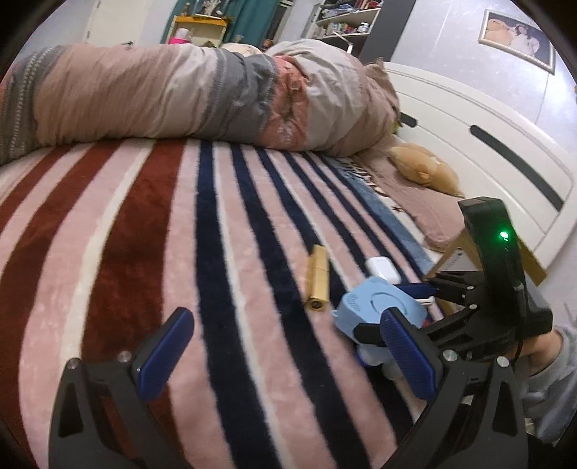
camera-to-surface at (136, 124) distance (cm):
32
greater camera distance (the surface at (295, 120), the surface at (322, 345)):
surface at (295, 120)
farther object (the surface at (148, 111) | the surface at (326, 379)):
surface at (148, 111)
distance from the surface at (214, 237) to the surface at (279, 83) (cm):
41
